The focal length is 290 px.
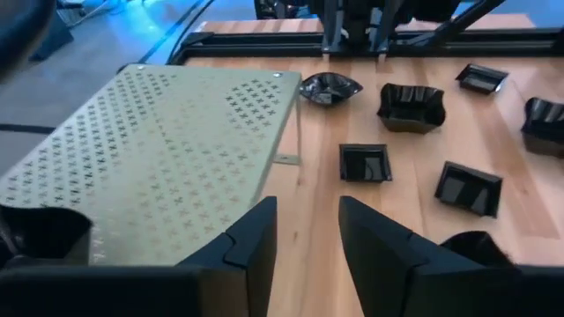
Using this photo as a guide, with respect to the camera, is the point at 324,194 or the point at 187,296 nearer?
the point at 187,296

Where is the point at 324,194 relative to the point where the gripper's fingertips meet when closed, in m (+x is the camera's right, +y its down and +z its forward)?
(0.041, 0.022, 0.247)

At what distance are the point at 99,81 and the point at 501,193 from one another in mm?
2883

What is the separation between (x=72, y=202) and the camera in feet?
0.685

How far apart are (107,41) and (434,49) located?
346.4 centimetres

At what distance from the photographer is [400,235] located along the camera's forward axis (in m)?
0.073

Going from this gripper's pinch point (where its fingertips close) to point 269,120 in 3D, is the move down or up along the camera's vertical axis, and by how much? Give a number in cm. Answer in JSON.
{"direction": "up", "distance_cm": 5.5}

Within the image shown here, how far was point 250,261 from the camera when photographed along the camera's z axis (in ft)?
0.202

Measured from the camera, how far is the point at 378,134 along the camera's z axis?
0.417 meters

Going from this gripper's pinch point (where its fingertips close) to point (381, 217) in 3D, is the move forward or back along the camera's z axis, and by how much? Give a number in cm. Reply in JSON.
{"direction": "back", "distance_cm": 2.3}

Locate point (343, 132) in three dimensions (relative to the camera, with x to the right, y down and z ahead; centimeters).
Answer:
(8.9, -4.3, 42.8)

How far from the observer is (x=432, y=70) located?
51.0 cm

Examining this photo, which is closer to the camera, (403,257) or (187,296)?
(187,296)

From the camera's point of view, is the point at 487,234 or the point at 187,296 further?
the point at 487,234

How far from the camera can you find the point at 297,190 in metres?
0.364

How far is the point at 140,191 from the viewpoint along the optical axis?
21.1 centimetres

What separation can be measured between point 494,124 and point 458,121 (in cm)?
4.8

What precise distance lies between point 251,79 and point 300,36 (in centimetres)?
37.7

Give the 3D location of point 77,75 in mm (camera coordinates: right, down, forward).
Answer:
(-1869, -779, 2551)

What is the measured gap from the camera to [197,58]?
0.633 m

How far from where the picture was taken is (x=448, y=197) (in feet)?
1.061

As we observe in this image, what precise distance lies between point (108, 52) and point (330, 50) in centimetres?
304.1

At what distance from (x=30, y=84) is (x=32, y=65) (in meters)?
0.413

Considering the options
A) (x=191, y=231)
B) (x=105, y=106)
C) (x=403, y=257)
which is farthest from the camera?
(x=105, y=106)

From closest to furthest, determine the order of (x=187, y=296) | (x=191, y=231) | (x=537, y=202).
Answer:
1. (x=187, y=296)
2. (x=191, y=231)
3. (x=537, y=202)

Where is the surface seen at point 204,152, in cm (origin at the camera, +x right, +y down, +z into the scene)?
(-6.5, -0.7, 23.3)

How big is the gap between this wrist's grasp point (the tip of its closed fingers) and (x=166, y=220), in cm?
12.3
